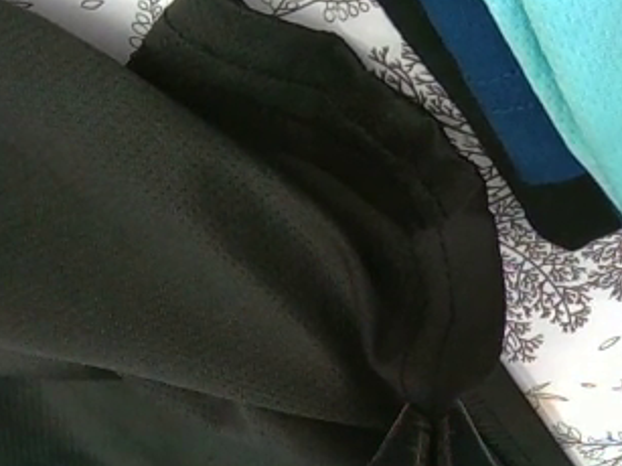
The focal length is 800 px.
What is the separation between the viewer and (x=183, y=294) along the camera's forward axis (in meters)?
0.161

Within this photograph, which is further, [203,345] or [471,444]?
[203,345]

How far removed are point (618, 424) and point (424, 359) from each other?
0.071m

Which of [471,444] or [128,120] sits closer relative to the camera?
[471,444]

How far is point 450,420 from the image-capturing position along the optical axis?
0.129 m

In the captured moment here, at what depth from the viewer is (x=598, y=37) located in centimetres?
10.4

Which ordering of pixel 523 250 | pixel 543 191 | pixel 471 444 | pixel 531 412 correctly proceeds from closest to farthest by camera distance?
pixel 471 444 < pixel 543 191 < pixel 523 250 < pixel 531 412

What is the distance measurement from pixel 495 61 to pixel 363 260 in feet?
0.164

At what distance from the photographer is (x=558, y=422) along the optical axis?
0.646ft

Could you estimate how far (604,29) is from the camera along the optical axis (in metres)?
0.103

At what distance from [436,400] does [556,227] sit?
4.2 centimetres

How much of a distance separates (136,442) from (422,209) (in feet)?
0.336

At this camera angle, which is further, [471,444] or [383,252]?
[383,252]

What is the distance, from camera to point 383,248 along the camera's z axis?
0.160 m

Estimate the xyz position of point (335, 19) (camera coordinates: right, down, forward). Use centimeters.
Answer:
(0.5, -4.0, 15.6)

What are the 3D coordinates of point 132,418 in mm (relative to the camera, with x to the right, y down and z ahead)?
(-44, 47, 207)

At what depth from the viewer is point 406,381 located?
15.6 cm

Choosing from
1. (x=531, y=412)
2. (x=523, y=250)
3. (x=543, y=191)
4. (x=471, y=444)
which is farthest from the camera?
(x=531, y=412)

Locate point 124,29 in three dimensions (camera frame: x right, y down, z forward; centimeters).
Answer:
(-3.5, -3.9, 16.7)

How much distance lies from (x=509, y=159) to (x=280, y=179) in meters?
0.044

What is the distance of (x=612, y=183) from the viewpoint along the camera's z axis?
119 millimetres

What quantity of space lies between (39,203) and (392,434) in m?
0.083

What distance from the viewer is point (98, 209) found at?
160 millimetres
